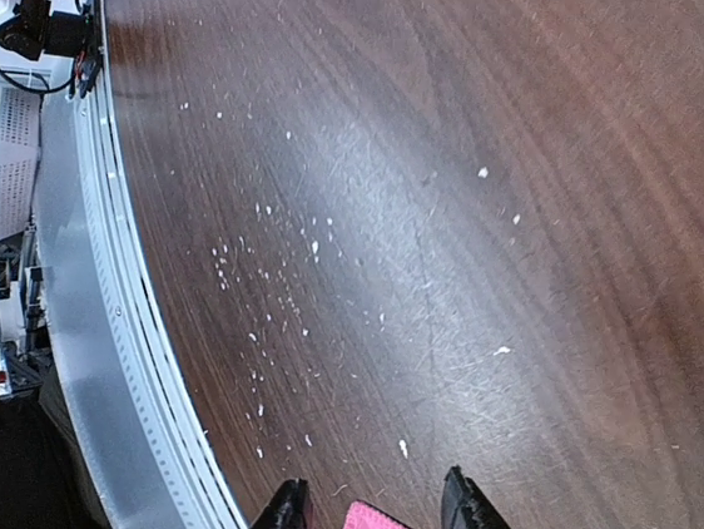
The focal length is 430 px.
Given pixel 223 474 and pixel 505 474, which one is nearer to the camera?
pixel 505 474

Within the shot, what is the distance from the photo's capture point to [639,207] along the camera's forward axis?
116 mm

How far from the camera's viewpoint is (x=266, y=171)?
8.96 inches

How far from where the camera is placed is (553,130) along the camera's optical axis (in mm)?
132

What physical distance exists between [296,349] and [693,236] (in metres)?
0.189

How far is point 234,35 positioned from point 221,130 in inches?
2.56

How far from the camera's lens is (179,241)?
0.967ft

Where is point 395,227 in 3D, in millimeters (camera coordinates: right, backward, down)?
(18, -177, -15)

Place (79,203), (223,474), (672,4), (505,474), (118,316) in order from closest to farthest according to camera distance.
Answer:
1. (672,4)
2. (505,474)
3. (223,474)
4. (118,316)
5. (79,203)

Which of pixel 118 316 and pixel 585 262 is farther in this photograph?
pixel 118 316

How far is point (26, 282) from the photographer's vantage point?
0.755 metres

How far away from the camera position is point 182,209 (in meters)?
0.290

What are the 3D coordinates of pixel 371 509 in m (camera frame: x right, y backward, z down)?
(0.009, -0.195, 0.126)

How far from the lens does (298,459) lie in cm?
22.9

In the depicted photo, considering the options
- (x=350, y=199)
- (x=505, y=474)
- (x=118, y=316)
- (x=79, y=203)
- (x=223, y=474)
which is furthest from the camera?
(x=79, y=203)

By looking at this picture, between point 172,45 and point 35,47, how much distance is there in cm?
29.8

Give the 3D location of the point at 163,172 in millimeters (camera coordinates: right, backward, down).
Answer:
(-149, -309, -73)

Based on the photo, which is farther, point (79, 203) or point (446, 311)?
point (79, 203)

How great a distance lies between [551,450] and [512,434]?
0.056ft

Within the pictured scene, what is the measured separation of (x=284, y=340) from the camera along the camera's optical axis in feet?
0.743

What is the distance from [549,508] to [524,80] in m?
0.166

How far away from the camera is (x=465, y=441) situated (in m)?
0.161

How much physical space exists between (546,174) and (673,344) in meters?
0.073
